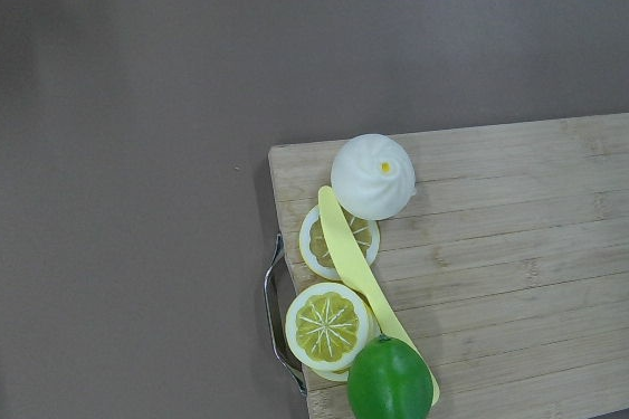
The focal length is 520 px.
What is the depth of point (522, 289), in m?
0.405
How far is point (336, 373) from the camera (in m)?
0.358
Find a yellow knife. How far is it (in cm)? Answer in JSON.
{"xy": [350, 262], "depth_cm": 36.7}
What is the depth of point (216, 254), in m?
0.370
